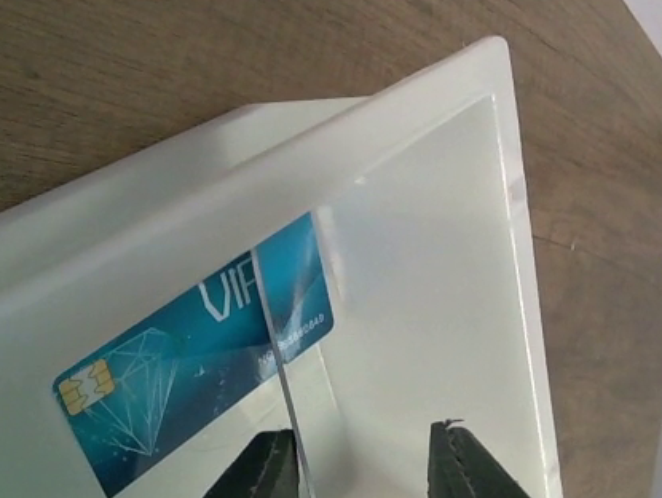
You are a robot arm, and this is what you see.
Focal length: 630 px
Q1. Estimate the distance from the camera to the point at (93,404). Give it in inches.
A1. 5.4 in

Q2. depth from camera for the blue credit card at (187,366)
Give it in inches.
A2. 6.1 in

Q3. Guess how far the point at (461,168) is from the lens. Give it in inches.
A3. 5.6 in

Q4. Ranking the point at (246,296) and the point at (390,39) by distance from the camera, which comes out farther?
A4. the point at (390,39)

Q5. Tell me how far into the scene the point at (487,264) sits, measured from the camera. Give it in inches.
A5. 6.0 in

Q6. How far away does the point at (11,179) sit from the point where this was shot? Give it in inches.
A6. 5.4 in

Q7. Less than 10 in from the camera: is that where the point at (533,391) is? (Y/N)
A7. Y

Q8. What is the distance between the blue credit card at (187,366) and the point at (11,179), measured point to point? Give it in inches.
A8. 2.3 in

